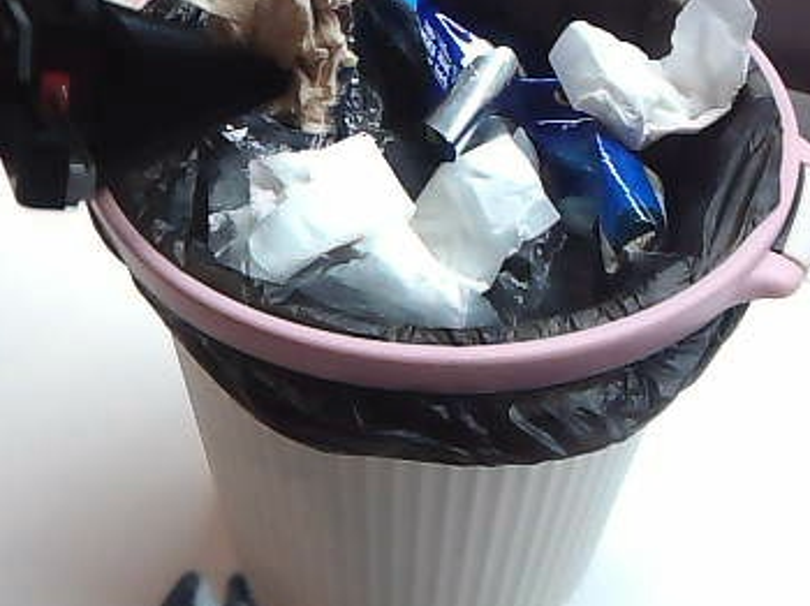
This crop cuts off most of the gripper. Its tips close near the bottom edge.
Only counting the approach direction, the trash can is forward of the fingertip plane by 186 mm.
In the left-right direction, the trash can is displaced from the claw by 43 mm right.
